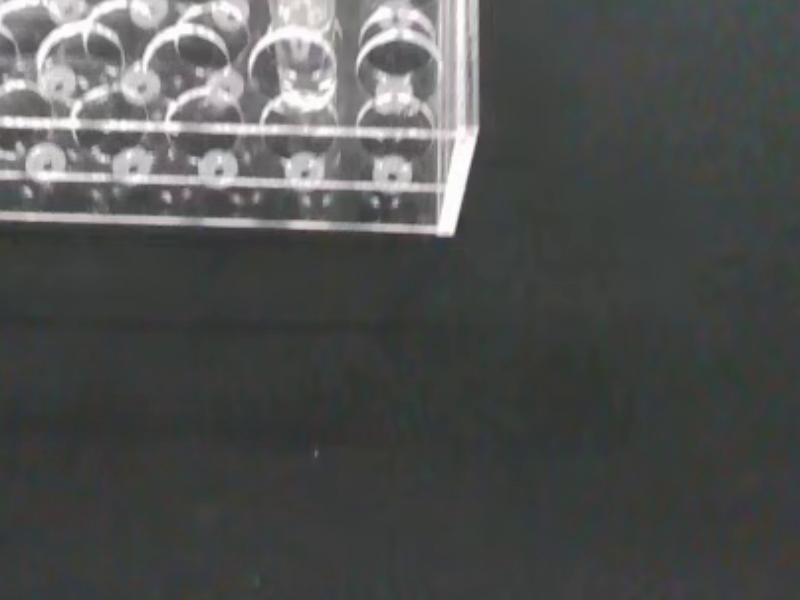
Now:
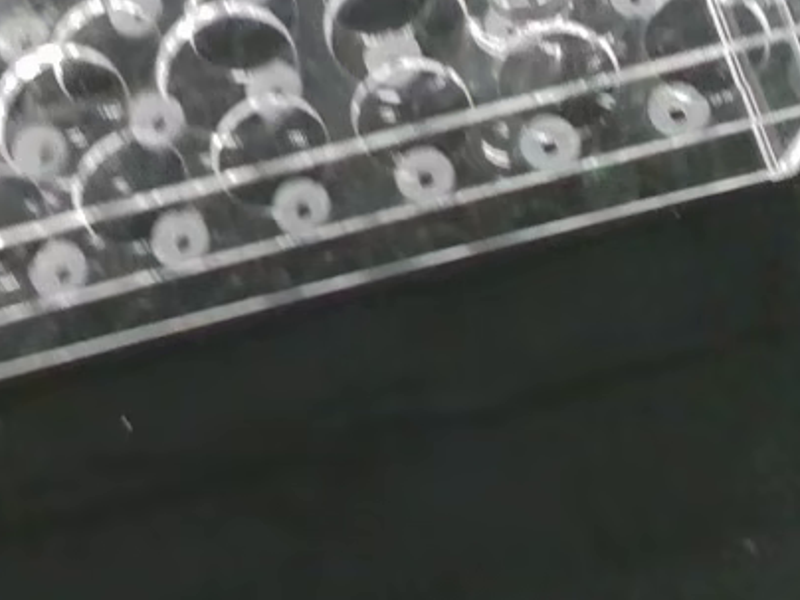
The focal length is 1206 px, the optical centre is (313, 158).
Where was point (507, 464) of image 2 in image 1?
[207, 363]
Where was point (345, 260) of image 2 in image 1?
[150, 206]
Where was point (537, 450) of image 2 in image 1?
[229, 360]
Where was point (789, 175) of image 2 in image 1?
[447, 234]
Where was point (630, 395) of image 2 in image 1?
[299, 342]
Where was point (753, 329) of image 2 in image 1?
[390, 324]
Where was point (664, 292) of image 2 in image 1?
[345, 285]
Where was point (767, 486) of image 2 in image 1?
[362, 421]
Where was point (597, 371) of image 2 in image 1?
[284, 322]
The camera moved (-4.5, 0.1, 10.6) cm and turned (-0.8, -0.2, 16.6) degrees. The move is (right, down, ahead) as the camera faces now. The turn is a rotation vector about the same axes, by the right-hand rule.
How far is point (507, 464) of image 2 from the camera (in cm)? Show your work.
Same point in image 1: (207, 363)
Lens distortion: small
Corrected for the turn = (207, 363) rotated by (0.8, 0.2, -16.6) degrees = (272, 367)
Shift in x = 272 - 507 = -235 px
Pixels from centre = 272 - 313 = -41 px
Depth = (focal length · move right - pixels from centre · move ahead) / shift = (1206 · (-4.5) - (-41) · 10.6) / (-235) = (-5427 - (-434.6)) / (-235) = -4992.4 / (-235) = 21.2 cm
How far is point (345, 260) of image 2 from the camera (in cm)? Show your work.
Same point in image 1: (150, 206)
Lens distortion: small
Corrected for the turn = (150, 206) rotated by (0.8, 0.2, -16.6) degrees = (172, 233)
Shift in x = 172 - 345 = -173 px
Pixels from centre = 172 - 313 = -141 px
Depth = (focal length · move right - pixels from centre · move ahead) / shift = (1206 · (-4.5) - (-141) · 10.6) / (-173) = (-5427 - (-1494.6)) / (-173) = -3932.4 / (-173) = 22.7 cm
